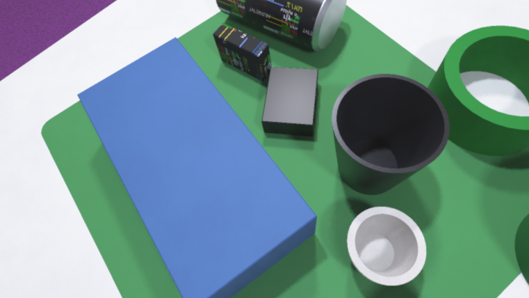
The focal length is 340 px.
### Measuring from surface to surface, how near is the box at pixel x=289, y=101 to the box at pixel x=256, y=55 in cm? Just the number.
0.7

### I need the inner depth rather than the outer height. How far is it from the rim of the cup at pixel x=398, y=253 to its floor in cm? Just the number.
3.6

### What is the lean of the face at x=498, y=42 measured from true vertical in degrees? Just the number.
0

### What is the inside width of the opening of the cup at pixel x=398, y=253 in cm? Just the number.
4.0

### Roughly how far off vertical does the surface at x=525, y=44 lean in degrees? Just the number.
0

